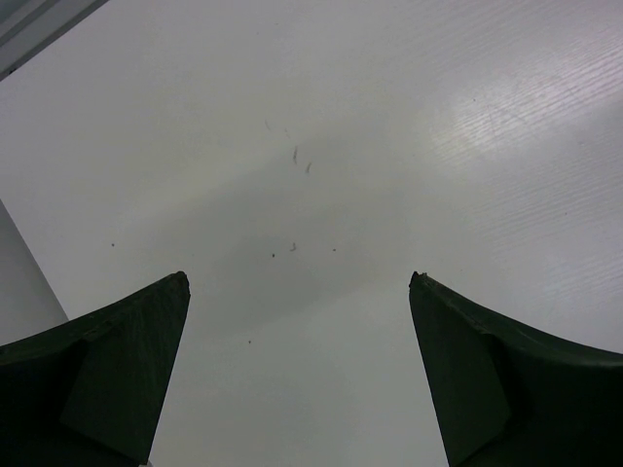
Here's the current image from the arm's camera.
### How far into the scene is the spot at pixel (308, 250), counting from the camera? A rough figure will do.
I'd estimate 15in.

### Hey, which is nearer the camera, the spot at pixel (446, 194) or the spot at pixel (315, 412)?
The spot at pixel (446, 194), by the look of it.

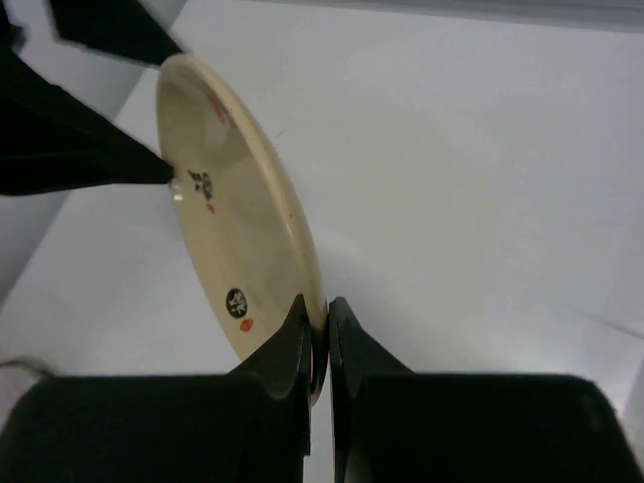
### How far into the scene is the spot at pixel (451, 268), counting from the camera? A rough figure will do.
I'd estimate 15in.

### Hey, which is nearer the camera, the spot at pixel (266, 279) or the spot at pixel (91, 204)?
The spot at pixel (266, 279), by the look of it.

